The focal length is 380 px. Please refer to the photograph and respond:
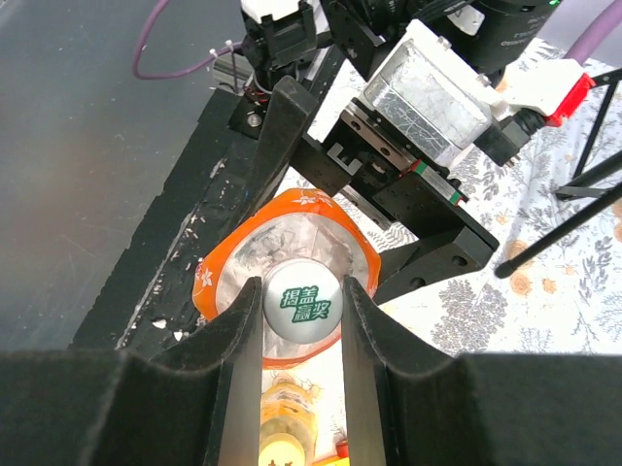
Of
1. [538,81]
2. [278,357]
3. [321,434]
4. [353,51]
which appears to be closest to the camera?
[538,81]

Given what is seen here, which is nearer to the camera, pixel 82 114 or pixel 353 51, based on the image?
pixel 353 51

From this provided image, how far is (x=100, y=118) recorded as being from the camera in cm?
54.6

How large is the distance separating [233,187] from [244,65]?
20.1 cm

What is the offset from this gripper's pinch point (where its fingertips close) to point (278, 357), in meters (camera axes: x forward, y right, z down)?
(0.034, -0.014, 0.039)

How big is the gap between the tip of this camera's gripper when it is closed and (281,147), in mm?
85

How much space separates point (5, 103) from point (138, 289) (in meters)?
0.35

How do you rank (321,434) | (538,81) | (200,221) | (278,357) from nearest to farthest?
(538,81), (278,357), (321,434), (200,221)

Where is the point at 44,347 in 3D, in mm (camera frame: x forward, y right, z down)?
(453, -321, 132)

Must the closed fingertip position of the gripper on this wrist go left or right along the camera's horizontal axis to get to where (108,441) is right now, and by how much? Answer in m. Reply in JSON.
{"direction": "left", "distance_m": 0.017}

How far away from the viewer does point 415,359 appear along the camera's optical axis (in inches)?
2.84

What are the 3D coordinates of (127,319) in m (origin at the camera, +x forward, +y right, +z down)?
(0.465, -0.225, 0.101)

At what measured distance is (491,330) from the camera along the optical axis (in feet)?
1.58

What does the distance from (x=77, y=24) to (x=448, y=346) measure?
2.377 ft

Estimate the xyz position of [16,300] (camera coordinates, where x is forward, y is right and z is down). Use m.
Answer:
(0.468, -0.366, 0.078)

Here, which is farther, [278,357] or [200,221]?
[200,221]

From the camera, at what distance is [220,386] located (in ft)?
0.20

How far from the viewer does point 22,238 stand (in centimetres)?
49.1

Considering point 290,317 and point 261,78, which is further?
point 261,78

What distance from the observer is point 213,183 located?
20.69 inches

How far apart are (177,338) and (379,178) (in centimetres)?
35.8

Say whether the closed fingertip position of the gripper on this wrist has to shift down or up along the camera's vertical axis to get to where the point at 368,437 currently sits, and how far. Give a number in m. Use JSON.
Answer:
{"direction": "down", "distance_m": 0.021}

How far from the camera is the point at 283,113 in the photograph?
184 millimetres

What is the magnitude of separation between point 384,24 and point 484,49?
7.2 centimetres

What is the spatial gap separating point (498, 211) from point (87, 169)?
572 millimetres

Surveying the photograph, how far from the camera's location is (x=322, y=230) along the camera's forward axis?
18.4cm

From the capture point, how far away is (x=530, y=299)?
49.6cm
